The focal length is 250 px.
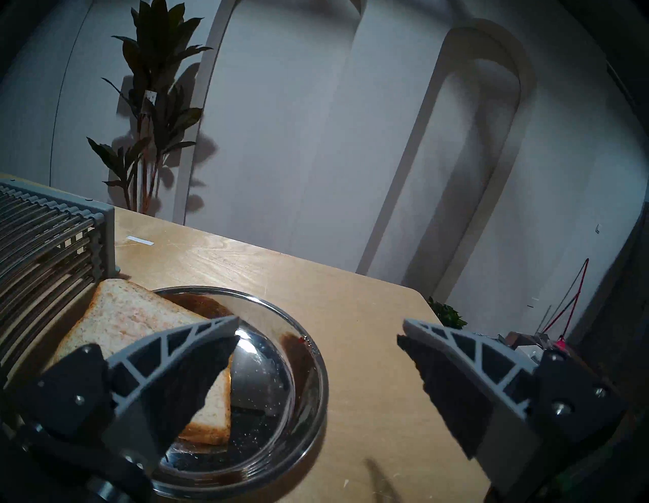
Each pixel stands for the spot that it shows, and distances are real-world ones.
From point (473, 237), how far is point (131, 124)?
2.446 m

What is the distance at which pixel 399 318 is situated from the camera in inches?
15.58

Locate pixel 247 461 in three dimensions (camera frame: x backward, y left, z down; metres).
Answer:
(-0.150, 0.051, 0.145)

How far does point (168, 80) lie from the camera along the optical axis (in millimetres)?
1220

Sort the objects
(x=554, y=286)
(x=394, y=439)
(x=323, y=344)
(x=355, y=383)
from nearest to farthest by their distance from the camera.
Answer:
1. (x=394, y=439)
2. (x=355, y=383)
3. (x=323, y=344)
4. (x=554, y=286)

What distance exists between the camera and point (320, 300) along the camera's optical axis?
0.374 meters

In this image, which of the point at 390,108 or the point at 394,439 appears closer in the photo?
the point at 394,439

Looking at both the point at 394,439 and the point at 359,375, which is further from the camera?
the point at 359,375

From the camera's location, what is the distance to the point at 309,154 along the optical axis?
162.3cm

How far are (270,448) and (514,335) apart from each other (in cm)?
275.6

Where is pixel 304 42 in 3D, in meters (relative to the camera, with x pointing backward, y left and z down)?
(-1.365, 0.105, -1.302)

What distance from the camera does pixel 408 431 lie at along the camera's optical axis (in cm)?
21.1

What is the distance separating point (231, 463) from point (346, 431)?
0.325ft

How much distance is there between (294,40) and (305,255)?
54.58 inches

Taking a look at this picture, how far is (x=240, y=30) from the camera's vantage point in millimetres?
1311

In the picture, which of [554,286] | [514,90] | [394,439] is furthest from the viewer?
[554,286]

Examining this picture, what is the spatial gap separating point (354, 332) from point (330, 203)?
1.313m

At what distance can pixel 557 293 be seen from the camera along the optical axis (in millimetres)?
2248

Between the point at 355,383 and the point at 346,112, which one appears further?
the point at 346,112

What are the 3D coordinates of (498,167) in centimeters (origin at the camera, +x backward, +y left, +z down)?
(-166.2, -131.2, -62.7)

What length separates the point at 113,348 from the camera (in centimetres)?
15.0

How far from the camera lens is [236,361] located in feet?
0.751

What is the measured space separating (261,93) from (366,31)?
72.6cm
